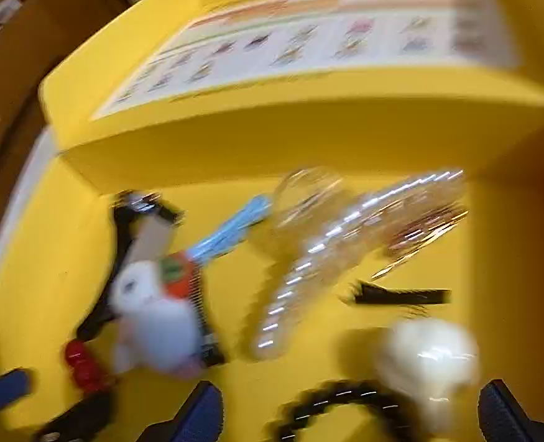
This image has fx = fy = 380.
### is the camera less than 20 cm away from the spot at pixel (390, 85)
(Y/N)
Y

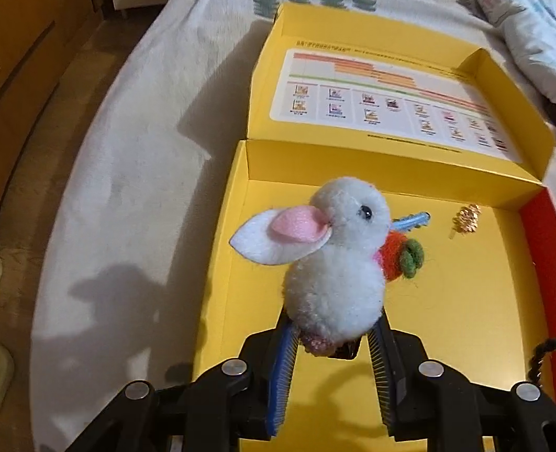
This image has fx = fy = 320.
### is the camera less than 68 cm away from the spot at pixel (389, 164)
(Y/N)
Y

